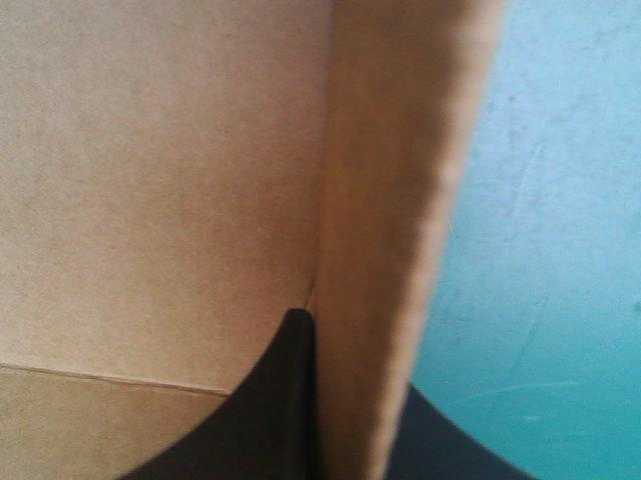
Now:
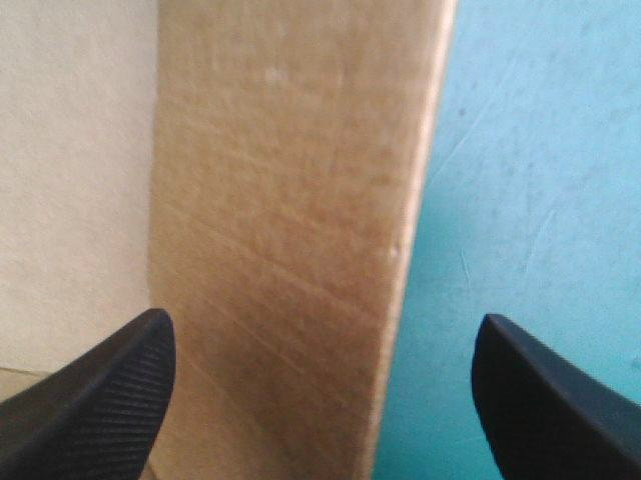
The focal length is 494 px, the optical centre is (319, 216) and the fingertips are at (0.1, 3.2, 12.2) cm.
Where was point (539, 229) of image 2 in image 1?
[525, 168]
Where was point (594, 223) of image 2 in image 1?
[585, 157]
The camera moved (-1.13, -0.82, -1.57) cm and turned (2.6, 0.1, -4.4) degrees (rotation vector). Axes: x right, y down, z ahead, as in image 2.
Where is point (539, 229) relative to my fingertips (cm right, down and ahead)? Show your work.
Same point in image 1: (525, 168)
Lens distortion: small
Without the rotation = (525, 168) rotated by (-2.6, -0.1, 4.4) degrees = (526, 206)
Parallax in y = 206 - 229 = -23 px
Pixels from centre = 206 - 216 = -10 px
Depth = (focal length × move down - pixels from centre × move ahead) / parallax = (494 × (-0.82) - (-10) × (-1.57)) / (-23) = (-405.08 - 15.7) / (-23) = -420.78 / (-23) = 18.3 cm
Right of the camera = (x - centre x) × depth / focal length = (539 - 319) × 18.3 / 494 = 8.1 cm
Down from the camera = (y - centre y) × depth / focal length = (229 - 216) × 18.3 / 494 = 0.5 cm
From the fingertips = (right, down, depth) - fingertips = (8.1, 0.5, 18.3) - (0.1, 3.2, 12.2) = (8.0, -2.7, 6.1) cm
Between the fingers? no
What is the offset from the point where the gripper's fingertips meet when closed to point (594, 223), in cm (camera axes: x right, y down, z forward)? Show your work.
Same point in image 1: (585, 157)
Lens distortion: small
Without the rotation = (585, 157) rotated by (-2.6, -0.1, 4.4) degrees = (586, 200)
Parallax in y = 200 - 223 = -23 px
Pixels from centre = 200 - 216 = -16 px
Depth = (focal length × move down - pixels from centre × move ahead) / parallax = (494 × (-0.82) - (-16) × (-1.57)) / (-23) = (-405.08 - 25.12) / (-23) = -430.2 / (-23) = 18.7 cm
Right of the camera = (x - centre x) × depth / focal length = (594 - 319) × 18.7 / 494 = 10.4 cm
Down from the camera = (y - centre y) × depth / focal length = (223 - 216) × 18.7 / 494 = 0.3 cm
From the fingertips = (right, down, depth) - fingertips = (10.4, 0.3, 18.7) - (0.1, 3.2, 12.2) = (10.3, -2.9, 6.5) cm
Between the fingers? no
